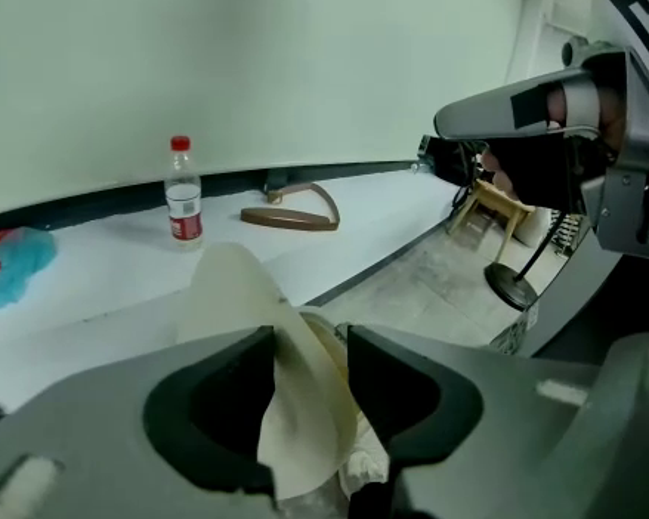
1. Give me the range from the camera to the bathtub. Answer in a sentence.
The camera can't see the bathtub from here.
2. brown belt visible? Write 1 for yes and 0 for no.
1
